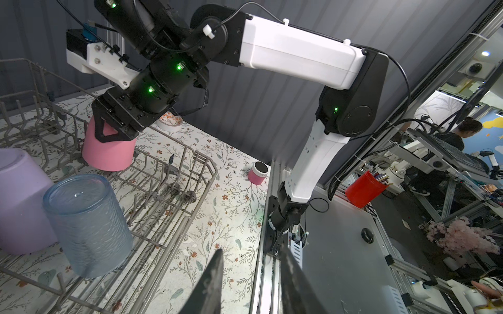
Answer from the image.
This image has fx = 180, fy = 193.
**Assuming identical actual sizes, which would cover fewer pixels: the pink cup at (109, 156) or the tall translucent blue cup at (81, 204)? Answer in JSON.**
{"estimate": "the pink cup"}

**If the gripper must move away from the pink cup at (109, 156), should it shift right or left in this view? Answer in JSON.**
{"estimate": "right"}

**If the goal is to get the pink cup at (109, 156) farther from the photo's vertical midline, should I tap its left or right side? Answer in JSON.**
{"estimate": "right"}

